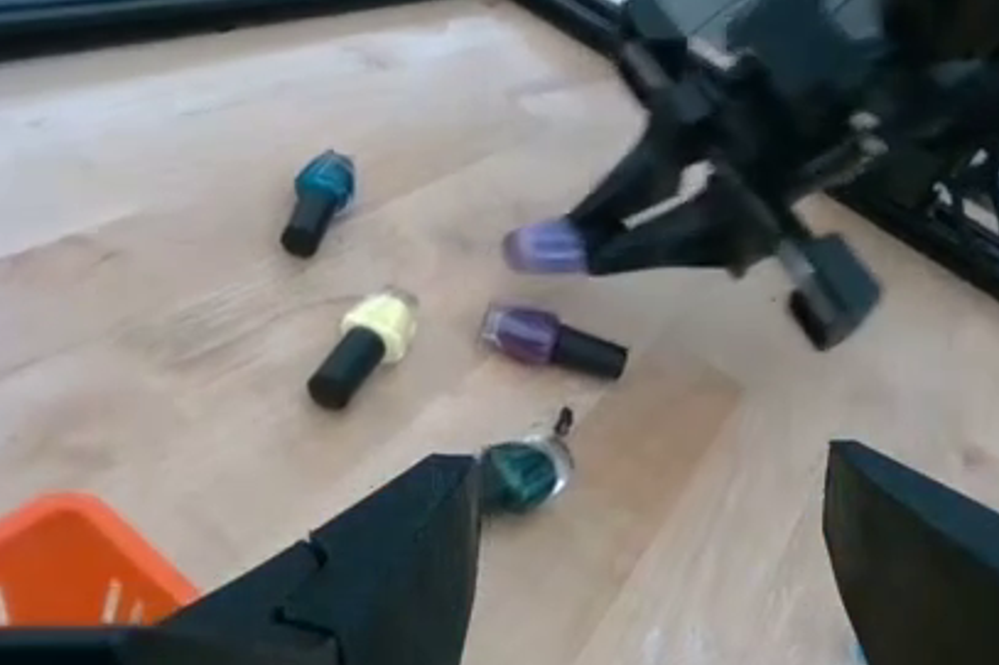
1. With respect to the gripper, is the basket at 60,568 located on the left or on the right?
I'm going with left.
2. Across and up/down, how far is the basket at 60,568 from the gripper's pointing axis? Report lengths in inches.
You'd move 4.6 in to the left and 1.9 in down.
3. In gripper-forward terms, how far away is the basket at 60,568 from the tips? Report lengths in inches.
1.6 in.
